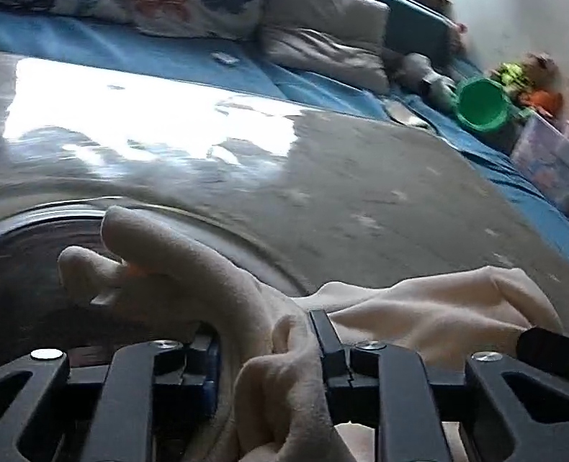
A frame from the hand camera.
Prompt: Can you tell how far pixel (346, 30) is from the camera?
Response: About 208 cm.

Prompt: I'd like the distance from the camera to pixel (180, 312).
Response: About 16 cm.

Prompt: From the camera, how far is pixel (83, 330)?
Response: About 27 cm.

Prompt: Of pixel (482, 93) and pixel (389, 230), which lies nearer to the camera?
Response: Pixel (389, 230).

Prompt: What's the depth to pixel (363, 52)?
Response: About 211 cm.

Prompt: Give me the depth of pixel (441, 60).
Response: About 255 cm.

